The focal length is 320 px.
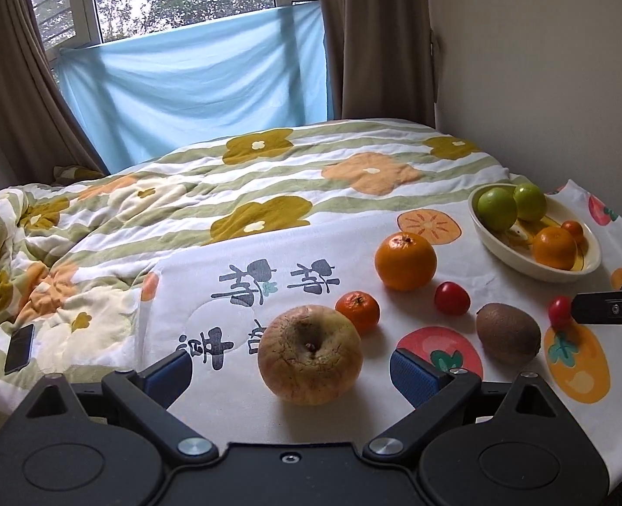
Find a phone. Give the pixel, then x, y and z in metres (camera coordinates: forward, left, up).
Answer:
(20, 348), at (0.480, 0.645, -0.197)

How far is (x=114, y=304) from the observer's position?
58.5 cm

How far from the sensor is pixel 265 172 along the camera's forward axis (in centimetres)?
99.1

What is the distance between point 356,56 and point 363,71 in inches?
3.24

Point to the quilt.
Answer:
(166, 204)

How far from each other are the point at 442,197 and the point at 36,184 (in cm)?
158.7

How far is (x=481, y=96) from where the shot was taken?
1.113m

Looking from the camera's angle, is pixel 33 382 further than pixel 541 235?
Yes

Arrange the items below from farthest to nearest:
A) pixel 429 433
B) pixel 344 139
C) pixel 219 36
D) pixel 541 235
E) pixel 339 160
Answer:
pixel 219 36, pixel 344 139, pixel 339 160, pixel 541 235, pixel 429 433

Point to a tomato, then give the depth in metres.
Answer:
(452, 298), 0.272 metres

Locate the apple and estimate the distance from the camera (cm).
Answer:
(309, 354), 19.9 cm

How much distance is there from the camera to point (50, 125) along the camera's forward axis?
42.91 inches

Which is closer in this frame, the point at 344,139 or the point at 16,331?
the point at 16,331

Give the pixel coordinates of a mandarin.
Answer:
(358, 311)

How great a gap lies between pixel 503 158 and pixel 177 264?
4.172ft

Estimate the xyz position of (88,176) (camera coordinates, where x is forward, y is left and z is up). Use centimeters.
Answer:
(128.0, 107.4, 39.8)

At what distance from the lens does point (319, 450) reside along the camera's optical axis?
0.195ft

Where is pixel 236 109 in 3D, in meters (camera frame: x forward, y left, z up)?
(1.464, 0.356, 0.717)

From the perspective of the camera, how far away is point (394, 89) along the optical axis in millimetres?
1438

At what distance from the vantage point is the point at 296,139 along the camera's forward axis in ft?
3.847

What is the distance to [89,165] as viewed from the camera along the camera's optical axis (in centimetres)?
131.3

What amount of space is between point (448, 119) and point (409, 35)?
458mm
